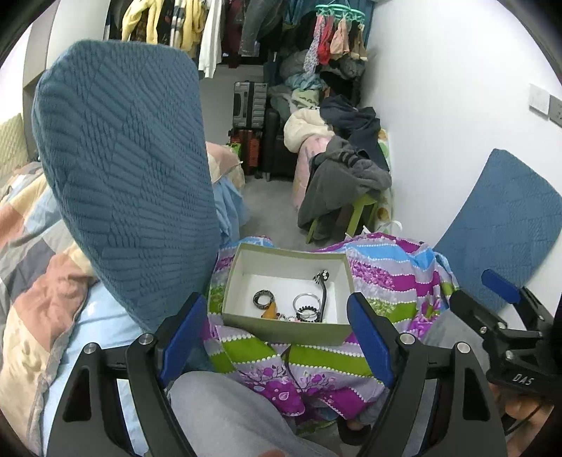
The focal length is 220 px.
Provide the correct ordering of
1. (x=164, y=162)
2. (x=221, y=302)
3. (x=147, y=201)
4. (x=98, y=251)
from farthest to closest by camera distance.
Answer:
(x=221, y=302)
(x=164, y=162)
(x=147, y=201)
(x=98, y=251)

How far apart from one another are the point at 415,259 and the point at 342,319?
1.318ft

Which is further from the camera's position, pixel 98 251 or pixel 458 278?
pixel 458 278

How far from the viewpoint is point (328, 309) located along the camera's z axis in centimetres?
48.0

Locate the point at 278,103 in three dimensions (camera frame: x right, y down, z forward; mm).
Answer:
(17, -1038, 1472)

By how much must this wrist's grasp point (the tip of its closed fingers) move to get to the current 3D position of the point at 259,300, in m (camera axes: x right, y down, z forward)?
(-0.039, 0.115, 0.361)

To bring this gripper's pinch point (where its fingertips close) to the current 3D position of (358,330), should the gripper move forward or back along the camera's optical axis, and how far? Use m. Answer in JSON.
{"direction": "back", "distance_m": 0.034}

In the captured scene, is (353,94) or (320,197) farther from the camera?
(353,94)

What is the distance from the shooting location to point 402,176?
38.54 inches

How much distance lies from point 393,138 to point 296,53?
3.332ft

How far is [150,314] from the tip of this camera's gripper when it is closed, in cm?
20.4

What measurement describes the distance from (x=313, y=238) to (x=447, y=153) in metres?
0.897

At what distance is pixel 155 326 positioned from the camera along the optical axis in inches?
9.51

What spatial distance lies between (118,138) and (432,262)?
32.74 inches

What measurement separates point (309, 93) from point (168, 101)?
145.5 centimetres

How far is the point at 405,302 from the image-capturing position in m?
0.502

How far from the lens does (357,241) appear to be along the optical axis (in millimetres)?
696

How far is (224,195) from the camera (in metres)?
0.688

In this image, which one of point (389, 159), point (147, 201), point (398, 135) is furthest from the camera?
point (389, 159)

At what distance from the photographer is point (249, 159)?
1.794 metres

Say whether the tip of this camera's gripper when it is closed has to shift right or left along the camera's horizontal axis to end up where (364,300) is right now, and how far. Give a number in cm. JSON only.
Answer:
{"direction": "right", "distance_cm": 4.6}

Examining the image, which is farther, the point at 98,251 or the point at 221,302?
the point at 221,302

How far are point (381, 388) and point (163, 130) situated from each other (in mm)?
637

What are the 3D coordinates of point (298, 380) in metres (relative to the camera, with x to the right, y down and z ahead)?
(0.044, 0.281, 0.351)

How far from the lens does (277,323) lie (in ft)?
1.131

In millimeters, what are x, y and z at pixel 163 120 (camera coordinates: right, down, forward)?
(-164, -169, 252)

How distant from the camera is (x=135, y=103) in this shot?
0.177 metres
